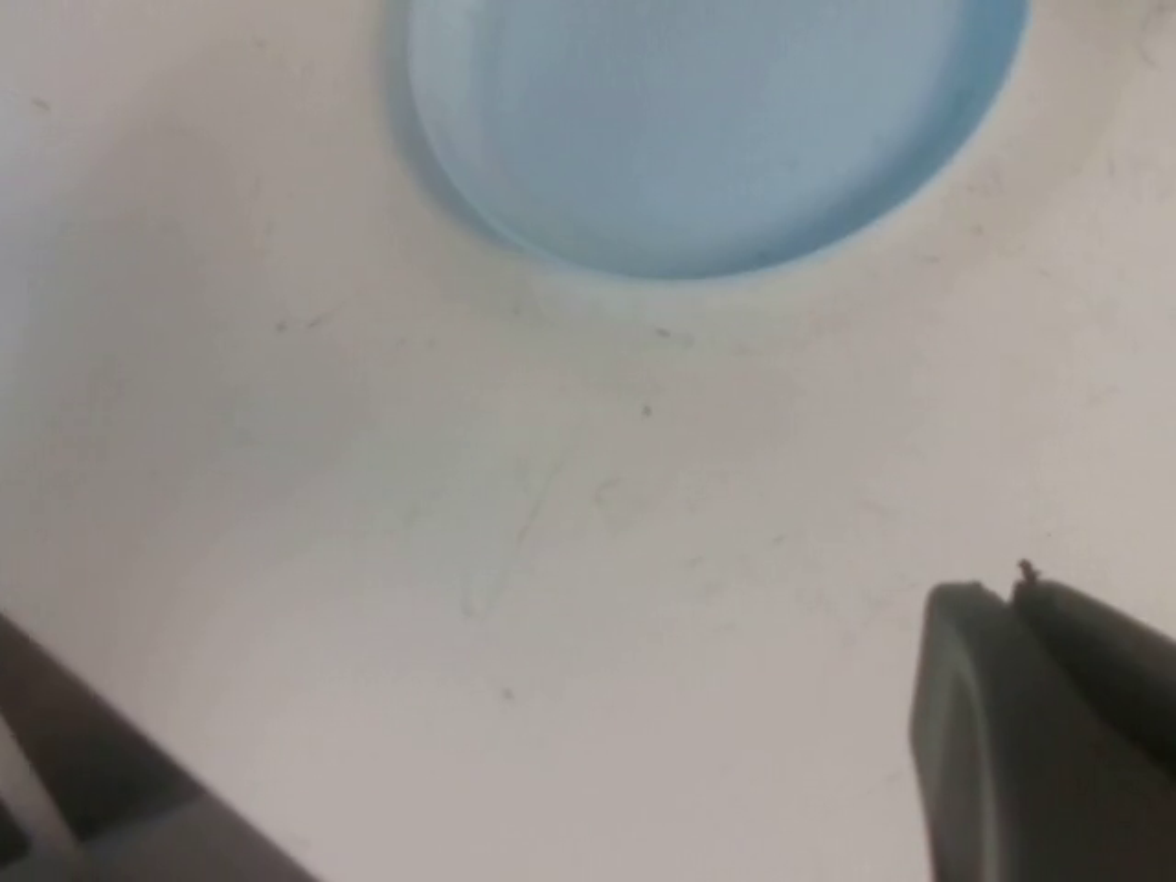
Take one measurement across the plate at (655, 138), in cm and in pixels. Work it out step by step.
Actual span ≈ 16.3 cm
Edge pixels: (429, 139), (965, 139)
Apparent span = 965 − 429 = 536 px
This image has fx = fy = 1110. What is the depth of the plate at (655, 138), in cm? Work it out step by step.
Depth = focal length × actual span ÷ apparent span = 1110 × 16.3 ÷ 536 = 33.8 cm
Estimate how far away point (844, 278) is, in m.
0.33
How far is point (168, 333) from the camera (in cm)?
37.2
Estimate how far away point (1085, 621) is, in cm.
10.3
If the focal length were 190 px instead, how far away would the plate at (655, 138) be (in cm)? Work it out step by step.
Depth = focal length × actual span ÷ apparent span = 190 × 16.3 ÷ 536 = 5.8 cm
